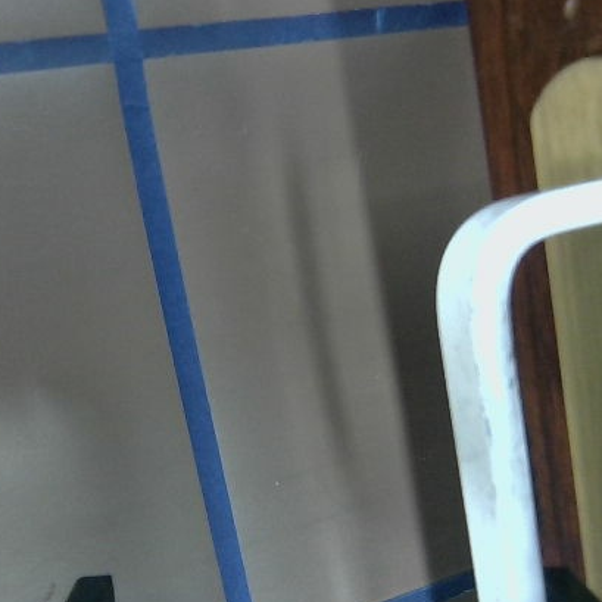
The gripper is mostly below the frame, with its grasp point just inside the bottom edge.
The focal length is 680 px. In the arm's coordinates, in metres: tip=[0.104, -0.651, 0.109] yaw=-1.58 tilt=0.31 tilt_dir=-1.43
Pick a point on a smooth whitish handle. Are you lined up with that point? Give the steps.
Smooth whitish handle: pixel (484, 252)
Spot straight below the gripper: (214, 477)
Gap right in the picture ≈ 0.025 m
Gap up in the picture ≈ 0.076 m
Picture right, in the arm's axes = (cos(yaw), sin(yaw)) = (cos(-1.58), sin(-1.58)) = (-0.009, -1.000)
Picture up, in the arm's axes = (-sin(yaw), cos(yaw)) = (1.000, -0.009)
Move = gap right × picture right + gap up × picture up = 0.025 × (-0.009, -1.000) + 0.076 × (1.000, -0.009) = (0.076, -0.026) m
New position = tip + move = (0.104, -0.651) + (0.076, -0.026) = (0.180, -0.677) m
Length of the move = √(0.076² + (-0.026)²) = 0.080 m
Lined up (within 0.02 m)? 0.080 ≥ 0.02, so no
